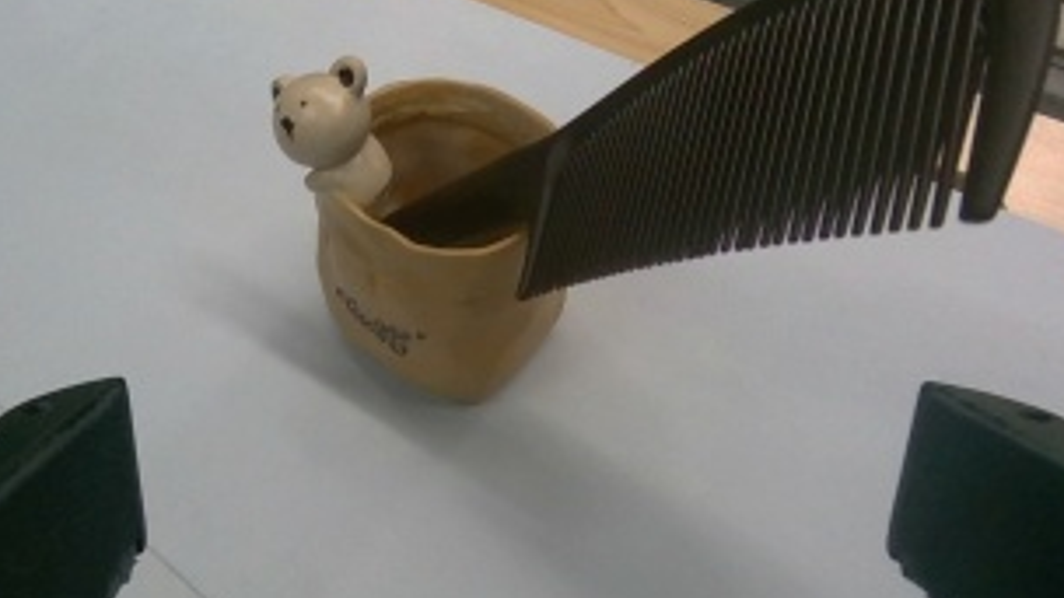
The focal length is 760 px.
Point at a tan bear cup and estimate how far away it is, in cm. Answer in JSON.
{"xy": [432, 312], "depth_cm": 21.9}
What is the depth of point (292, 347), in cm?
27.8
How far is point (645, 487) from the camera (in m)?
0.241
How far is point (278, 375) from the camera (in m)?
0.272
